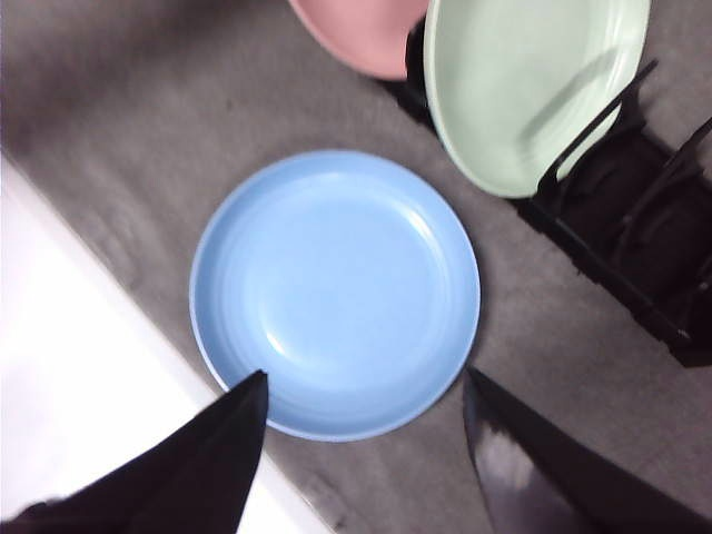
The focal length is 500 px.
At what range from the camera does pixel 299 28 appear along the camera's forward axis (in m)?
0.43

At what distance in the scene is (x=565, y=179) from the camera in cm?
36.5

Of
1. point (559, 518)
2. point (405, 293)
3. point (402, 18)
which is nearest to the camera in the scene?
point (559, 518)

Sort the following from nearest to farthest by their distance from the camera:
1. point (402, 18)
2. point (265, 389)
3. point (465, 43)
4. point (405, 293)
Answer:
point (265, 389)
point (465, 43)
point (405, 293)
point (402, 18)

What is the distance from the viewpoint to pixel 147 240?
381 mm

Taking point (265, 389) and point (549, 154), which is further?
point (549, 154)

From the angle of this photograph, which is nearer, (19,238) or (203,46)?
(19,238)

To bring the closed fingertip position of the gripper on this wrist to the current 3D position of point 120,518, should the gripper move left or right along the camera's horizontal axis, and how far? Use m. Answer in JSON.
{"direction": "left", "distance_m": 0.034}

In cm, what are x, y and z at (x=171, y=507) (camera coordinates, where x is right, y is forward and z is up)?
(-2.9, 7.4, -3.6)

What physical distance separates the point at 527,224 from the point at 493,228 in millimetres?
27

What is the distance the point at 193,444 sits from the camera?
0.282 feet

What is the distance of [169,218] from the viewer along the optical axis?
38.6cm

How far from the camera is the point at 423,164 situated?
15.71 inches

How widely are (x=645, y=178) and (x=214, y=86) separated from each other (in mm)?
350

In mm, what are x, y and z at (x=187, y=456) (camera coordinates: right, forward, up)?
(-29, 82, -31)

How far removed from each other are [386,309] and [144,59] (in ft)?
0.94

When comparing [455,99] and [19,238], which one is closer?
[455,99]

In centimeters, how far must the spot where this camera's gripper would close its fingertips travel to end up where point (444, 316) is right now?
24.3

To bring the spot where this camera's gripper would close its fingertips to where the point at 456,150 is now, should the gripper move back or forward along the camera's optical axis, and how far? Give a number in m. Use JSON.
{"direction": "forward", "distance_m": 0.192}

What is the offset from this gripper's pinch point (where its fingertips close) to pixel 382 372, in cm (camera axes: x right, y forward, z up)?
(1.1, 23.1, -4.6)

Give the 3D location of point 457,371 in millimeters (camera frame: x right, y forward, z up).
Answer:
(63, 341, -72)

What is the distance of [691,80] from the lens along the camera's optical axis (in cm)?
41.9

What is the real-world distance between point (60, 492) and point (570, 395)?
357 millimetres

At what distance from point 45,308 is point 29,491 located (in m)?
0.12

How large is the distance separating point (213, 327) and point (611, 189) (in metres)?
0.32

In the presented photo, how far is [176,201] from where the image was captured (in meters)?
0.39

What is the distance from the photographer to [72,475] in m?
0.34
